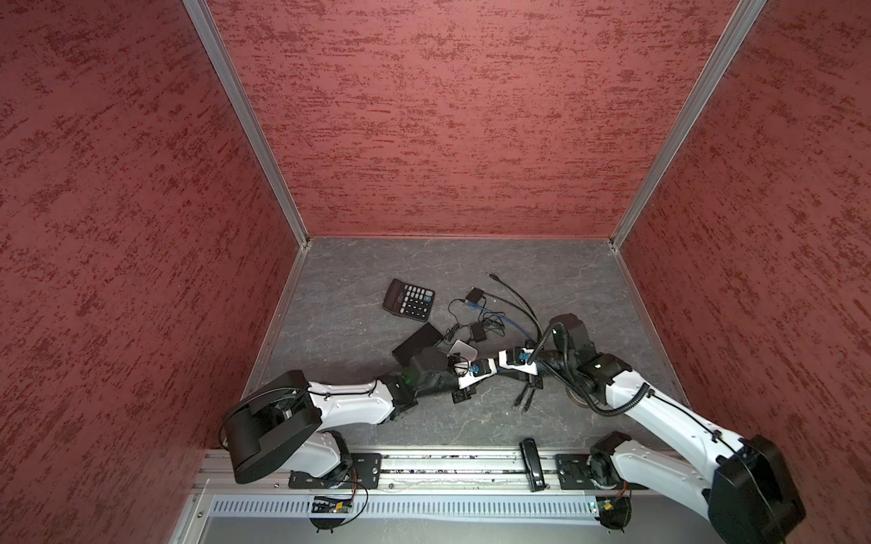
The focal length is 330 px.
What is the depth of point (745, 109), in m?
0.752
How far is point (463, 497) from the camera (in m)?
0.727
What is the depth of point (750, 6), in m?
0.710
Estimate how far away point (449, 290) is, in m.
1.092
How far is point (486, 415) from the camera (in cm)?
84.0
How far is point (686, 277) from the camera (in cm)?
92.6
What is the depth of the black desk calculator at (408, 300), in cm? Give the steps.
Physical span: about 11.9 cm
Endpoints: (403, 317), (414, 283)
Span in the image = sqrt((414 - 403)^2 + (317 - 283)^2) = 36 px
Depth = focal length * physical span / span in the image = 330 * 11.9 / 36 = 109.1 cm
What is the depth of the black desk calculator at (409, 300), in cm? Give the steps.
Physical span: about 15.4 cm
Endpoints: (386, 293), (432, 307)
Span in the image = sqrt((432 - 386)^2 + (307 - 293)^2) = 48 px
Depth = focal length * physical span / span in the image = 330 * 15.4 / 48 = 105.9 cm
